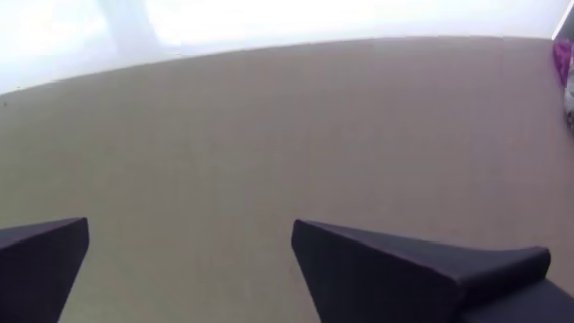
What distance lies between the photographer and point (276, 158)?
40.3 cm

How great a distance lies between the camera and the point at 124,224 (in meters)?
0.350

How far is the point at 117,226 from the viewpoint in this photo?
1.141 ft

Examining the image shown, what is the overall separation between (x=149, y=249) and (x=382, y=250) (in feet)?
1.062

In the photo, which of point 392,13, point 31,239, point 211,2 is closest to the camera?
point 31,239

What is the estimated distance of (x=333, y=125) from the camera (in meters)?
0.431

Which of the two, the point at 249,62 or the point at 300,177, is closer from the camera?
the point at 300,177

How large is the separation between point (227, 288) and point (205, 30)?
552 mm

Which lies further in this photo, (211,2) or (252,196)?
(211,2)

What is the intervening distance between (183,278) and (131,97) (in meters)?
0.256

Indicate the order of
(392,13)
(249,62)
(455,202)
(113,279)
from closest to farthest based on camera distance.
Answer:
1. (113,279)
2. (455,202)
3. (249,62)
4. (392,13)

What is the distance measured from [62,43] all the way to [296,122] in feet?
1.842

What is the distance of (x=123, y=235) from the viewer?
13.56 inches

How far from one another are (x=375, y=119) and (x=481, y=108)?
0.189 m

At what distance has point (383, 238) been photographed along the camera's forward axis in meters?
0.081

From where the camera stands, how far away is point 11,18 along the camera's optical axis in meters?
0.503

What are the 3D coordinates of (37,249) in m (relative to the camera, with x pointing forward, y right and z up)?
(0.063, -0.056, -0.022)

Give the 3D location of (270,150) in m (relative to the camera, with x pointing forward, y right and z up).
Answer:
(0.408, -0.019, 0.013)

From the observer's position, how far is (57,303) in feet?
0.237

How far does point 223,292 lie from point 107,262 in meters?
0.132

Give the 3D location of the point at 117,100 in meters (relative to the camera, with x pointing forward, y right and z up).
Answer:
(0.428, -0.230, 0.084)

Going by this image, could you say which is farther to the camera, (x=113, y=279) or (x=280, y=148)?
(x=280, y=148)

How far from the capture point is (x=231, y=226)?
36.2cm
